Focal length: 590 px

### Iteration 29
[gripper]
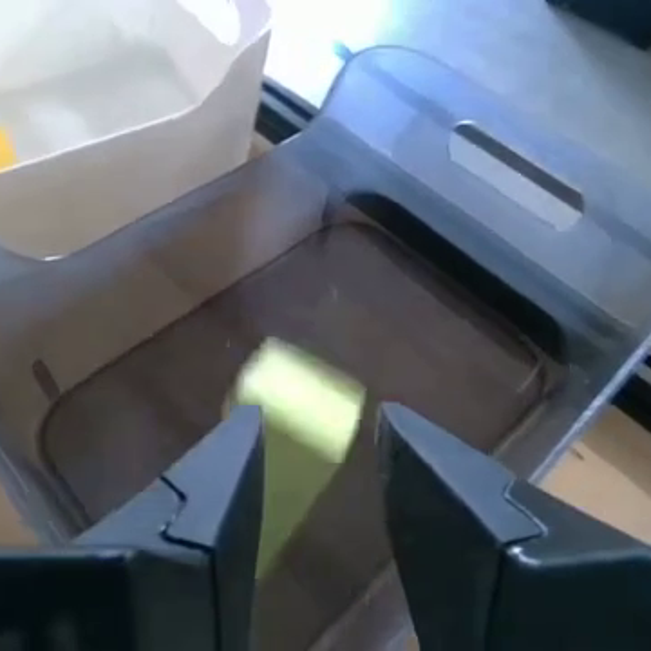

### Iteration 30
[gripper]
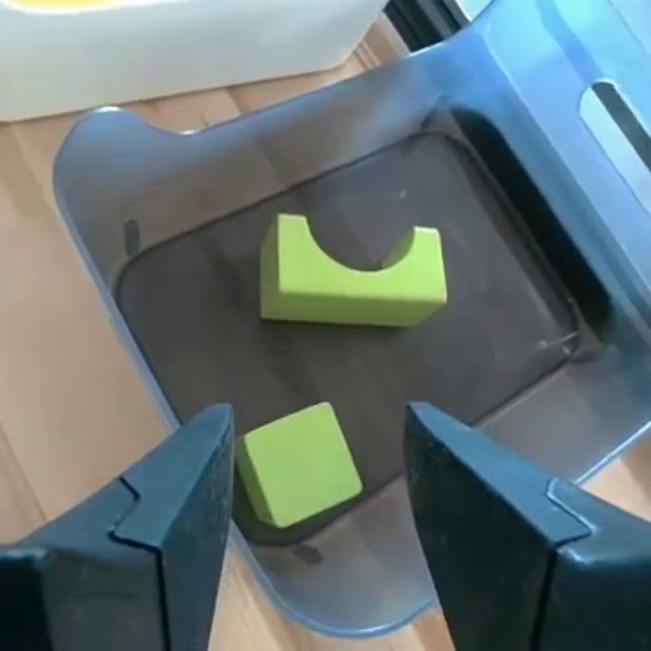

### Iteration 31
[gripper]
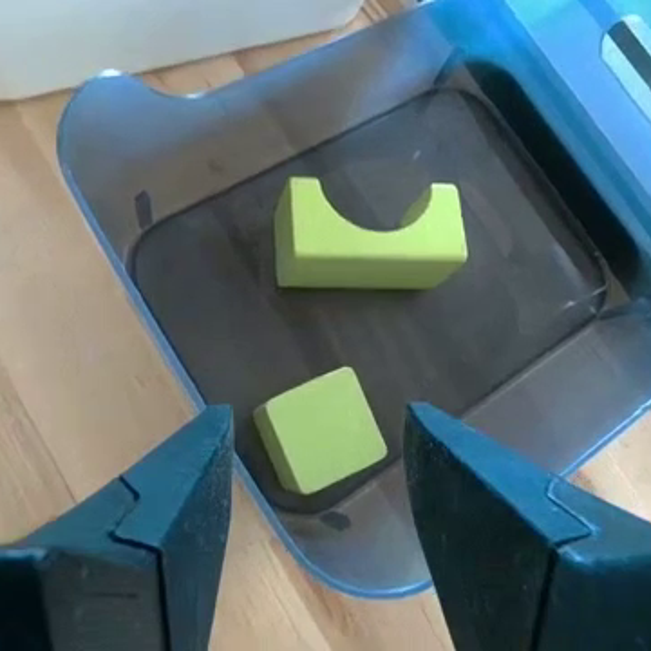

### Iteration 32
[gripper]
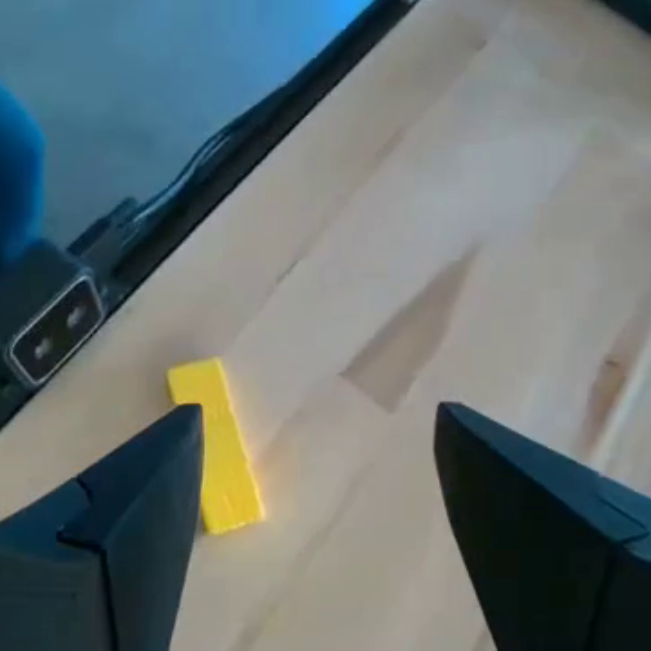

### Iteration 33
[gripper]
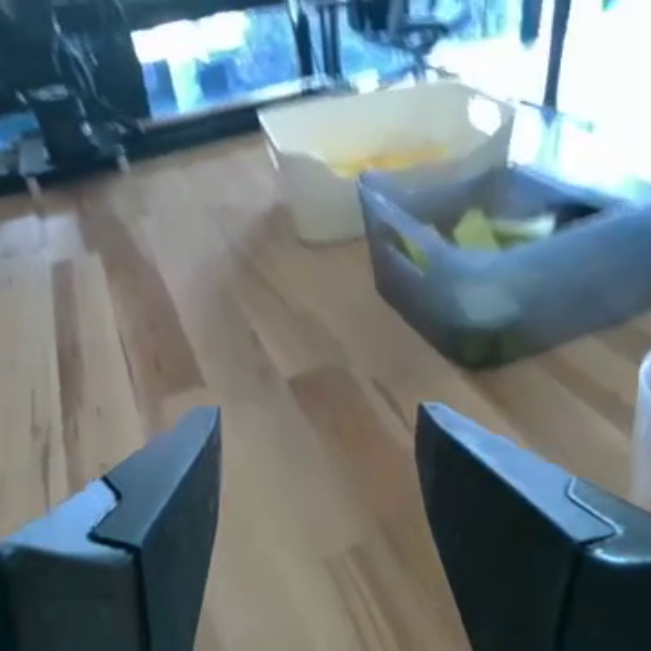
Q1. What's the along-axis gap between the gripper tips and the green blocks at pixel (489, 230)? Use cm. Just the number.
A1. 29.4

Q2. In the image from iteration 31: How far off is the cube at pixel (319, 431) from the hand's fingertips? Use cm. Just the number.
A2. 7.0

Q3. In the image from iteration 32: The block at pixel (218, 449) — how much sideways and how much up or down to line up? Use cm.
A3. left: 3.3 and down: 7.7

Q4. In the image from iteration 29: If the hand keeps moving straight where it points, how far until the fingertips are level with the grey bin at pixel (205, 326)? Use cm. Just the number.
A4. 12.7

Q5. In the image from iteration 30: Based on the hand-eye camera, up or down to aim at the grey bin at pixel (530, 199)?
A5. up

